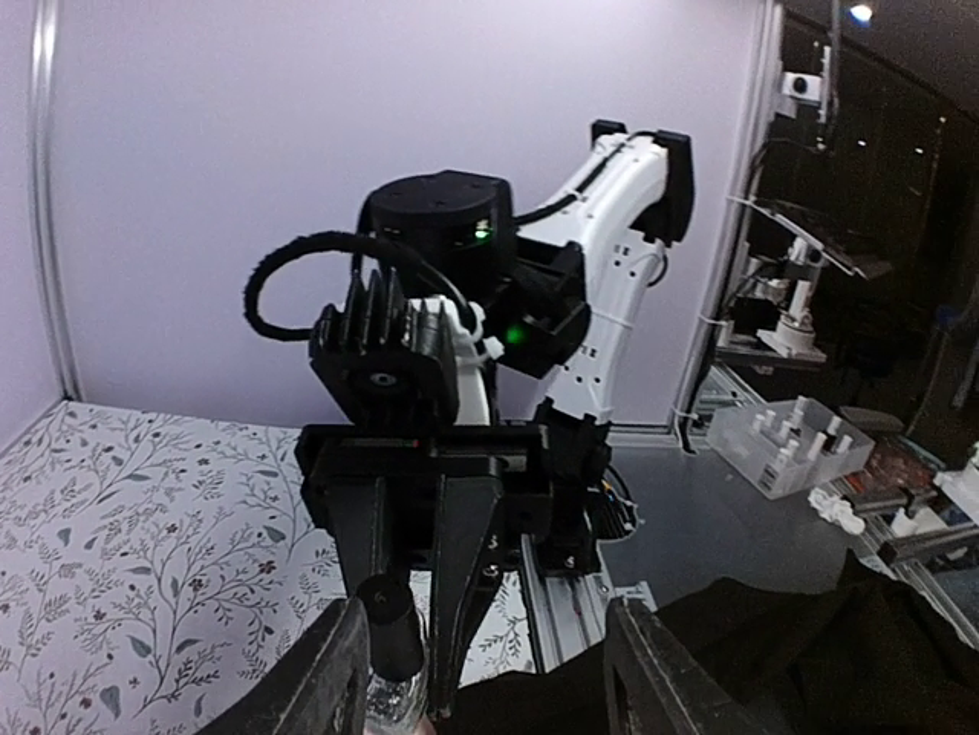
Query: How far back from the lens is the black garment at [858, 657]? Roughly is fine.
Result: 31cm.
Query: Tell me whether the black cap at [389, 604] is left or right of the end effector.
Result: Left.
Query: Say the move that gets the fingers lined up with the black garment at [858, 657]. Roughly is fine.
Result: Right 31cm, then down 27cm.
